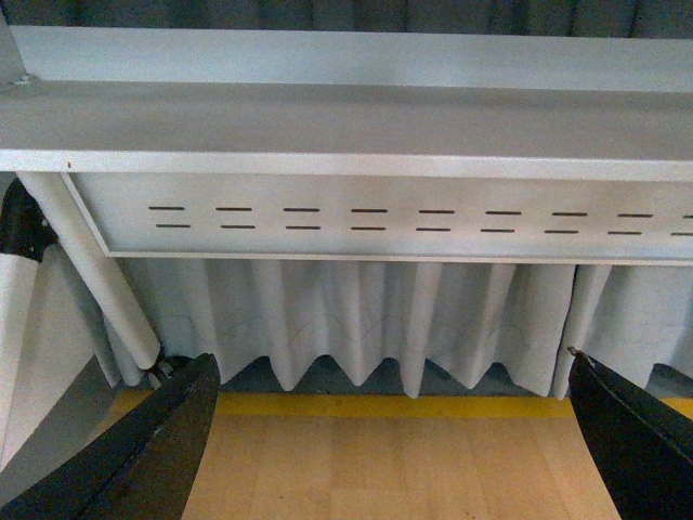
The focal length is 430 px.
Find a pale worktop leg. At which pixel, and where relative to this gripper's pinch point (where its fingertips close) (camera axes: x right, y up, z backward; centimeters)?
(92, 272), offset (-33.5, 1.3, -45.0)

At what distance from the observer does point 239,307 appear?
2.534ft

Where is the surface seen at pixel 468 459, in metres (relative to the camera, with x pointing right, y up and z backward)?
(0.206, -0.326, -0.723)

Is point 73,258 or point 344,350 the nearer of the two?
point 73,258

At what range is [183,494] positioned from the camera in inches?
3.29

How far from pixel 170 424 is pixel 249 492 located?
682 millimetres

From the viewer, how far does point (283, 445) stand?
73.7cm

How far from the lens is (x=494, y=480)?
69.1cm

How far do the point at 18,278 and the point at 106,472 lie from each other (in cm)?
54.7

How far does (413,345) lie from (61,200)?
546 millimetres

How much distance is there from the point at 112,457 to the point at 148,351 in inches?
27.55

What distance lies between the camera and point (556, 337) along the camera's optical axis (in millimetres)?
718

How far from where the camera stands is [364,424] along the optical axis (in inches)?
30.67

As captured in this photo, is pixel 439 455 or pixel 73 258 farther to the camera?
pixel 439 455

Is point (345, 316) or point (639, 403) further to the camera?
point (345, 316)

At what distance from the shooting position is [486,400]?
826 millimetres

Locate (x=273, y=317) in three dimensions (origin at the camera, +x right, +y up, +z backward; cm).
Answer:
(-12.1, -8.6, -72.3)

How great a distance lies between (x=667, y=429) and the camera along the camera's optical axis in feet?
0.24
